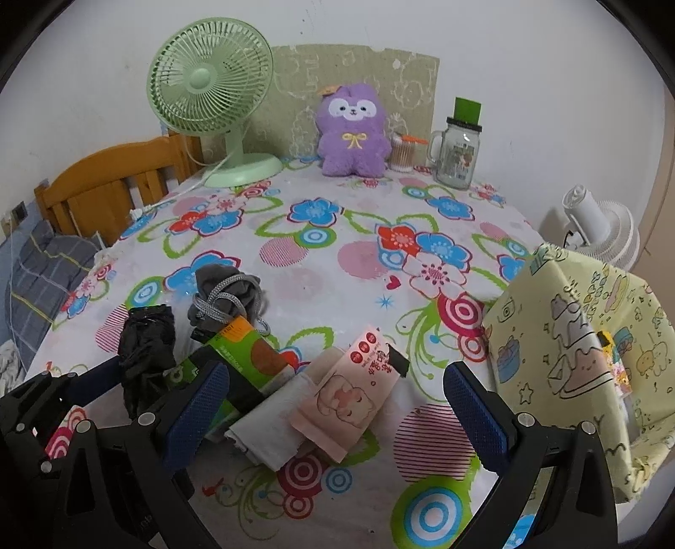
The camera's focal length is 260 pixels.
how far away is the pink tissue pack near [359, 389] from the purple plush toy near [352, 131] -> 0.43 metres
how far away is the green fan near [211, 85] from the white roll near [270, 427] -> 0.43 metres
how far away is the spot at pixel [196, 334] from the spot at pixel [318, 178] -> 0.37 metres
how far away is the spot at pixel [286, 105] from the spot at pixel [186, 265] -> 0.45 metres
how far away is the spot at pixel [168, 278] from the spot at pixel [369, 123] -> 0.42 metres
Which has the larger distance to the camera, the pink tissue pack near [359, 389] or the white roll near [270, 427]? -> The pink tissue pack
